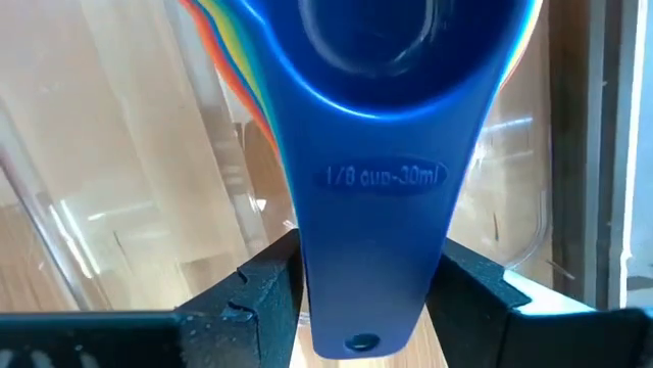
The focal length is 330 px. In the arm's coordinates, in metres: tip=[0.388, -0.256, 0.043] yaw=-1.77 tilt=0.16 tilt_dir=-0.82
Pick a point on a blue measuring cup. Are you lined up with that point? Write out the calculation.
Blue measuring cup: at (378, 194)
Spot straight below the gripper: (365, 241)
Offset right in the image: about -0.006 m (measured parallel to the ground, though from here the point appears right of the landing spot)
Offset up in the image: about 0.026 m
Image right, in the arm's axes = (cos(yaw), sin(yaw)) = (cos(-1.77), sin(-1.77)) = (-0.198, -0.980)
Image up, in the arm's axes = (-sin(yaw), cos(yaw)) = (0.980, -0.198)
Move = offset right * image right + offset up * image up = -0.006 * (-0.198, -0.980) + 0.026 * (0.980, -0.198) = (0.027, 0.001) m
New position = tip + move = (0.388, -0.256) + (0.027, 0.001) = (0.415, -0.255) m
Distance to move = sqrt(0.027^2 + 0.001^2) = 0.027 m
Lined up (within 0.02 m)? 0.027 >= 0.02, so no
